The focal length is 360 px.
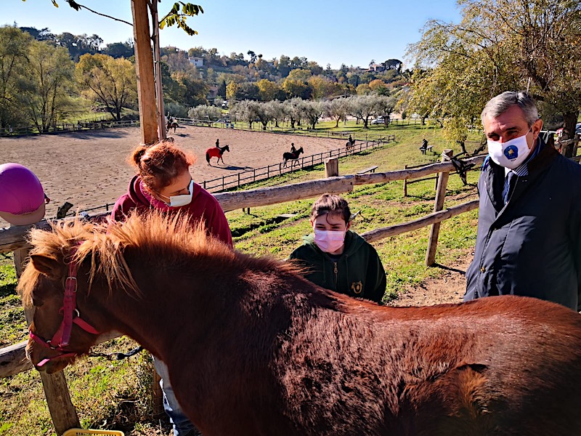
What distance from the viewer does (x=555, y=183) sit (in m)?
1.95

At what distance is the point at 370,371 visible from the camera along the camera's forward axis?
1.33 meters

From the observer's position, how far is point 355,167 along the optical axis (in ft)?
86.8

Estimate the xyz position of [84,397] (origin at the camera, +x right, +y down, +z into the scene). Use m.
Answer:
(-1.97, 1.72, 3.47)

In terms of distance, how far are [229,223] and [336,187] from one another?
9.21 meters

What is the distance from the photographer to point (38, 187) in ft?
8.15

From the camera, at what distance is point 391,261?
6.88 metres

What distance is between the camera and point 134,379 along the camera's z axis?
3.41 m

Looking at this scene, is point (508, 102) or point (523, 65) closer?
point (508, 102)

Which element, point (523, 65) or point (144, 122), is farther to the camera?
point (523, 65)

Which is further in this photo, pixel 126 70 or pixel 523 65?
pixel 126 70

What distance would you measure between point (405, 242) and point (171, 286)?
709cm

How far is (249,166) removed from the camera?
3020cm

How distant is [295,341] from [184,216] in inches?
38.6

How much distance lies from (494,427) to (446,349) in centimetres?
27

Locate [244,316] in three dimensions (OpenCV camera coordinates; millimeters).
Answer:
(-206, 439, 1614)

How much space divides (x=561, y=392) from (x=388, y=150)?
35.4m

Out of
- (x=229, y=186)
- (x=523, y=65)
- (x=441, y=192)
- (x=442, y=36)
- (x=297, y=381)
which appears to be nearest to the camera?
(x=297, y=381)

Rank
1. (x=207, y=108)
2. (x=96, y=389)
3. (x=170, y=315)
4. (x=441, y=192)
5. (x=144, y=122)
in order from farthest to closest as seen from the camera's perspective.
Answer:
(x=207, y=108) → (x=441, y=192) → (x=96, y=389) → (x=144, y=122) → (x=170, y=315)

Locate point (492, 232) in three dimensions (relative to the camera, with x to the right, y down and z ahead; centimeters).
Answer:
(122, 9, 218)

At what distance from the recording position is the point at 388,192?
15438 millimetres

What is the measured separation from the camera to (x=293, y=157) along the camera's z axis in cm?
2884

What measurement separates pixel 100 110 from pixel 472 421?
77.5 meters
